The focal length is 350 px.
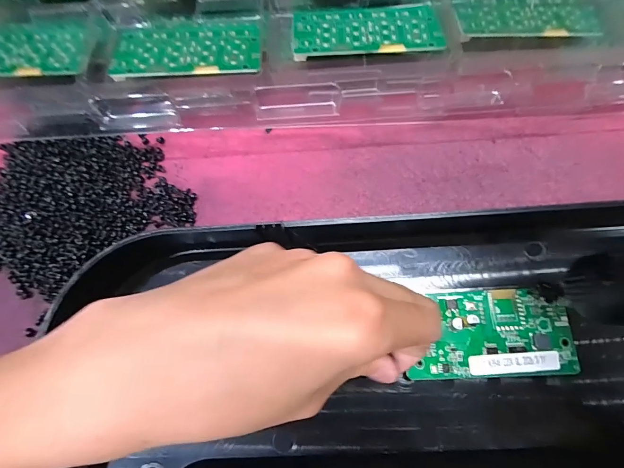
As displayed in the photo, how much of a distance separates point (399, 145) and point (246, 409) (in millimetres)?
201

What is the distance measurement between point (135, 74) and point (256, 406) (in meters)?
0.21

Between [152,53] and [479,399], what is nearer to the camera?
[479,399]

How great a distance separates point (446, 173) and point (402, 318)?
144 millimetres

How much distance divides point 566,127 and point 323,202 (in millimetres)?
181

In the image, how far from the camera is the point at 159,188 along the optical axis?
251mm

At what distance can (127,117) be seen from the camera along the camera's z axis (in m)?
0.23

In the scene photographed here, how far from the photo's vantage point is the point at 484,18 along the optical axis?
243 mm

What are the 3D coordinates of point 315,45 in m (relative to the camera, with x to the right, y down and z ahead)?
(0.002, -0.118, 0.221)

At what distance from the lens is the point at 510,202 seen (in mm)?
237

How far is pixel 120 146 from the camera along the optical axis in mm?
262

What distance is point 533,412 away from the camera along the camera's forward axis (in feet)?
0.66

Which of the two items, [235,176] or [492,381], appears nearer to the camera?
[492,381]

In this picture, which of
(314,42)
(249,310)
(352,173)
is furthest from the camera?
(352,173)

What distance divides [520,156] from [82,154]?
0.31 metres

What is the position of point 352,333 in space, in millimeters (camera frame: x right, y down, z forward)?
(14, 34, 121)

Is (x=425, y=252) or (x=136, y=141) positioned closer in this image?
(x=425, y=252)

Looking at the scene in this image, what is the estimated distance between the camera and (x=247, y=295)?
0.13m

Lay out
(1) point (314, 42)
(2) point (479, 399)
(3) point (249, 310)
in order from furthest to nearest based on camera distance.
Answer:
(1) point (314, 42) → (2) point (479, 399) → (3) point (249, 310)

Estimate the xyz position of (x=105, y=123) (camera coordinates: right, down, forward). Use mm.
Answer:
(-131, -70, 224)

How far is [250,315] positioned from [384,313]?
4.8 centimetres

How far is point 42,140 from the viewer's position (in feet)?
0.84

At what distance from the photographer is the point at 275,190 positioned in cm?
25.0
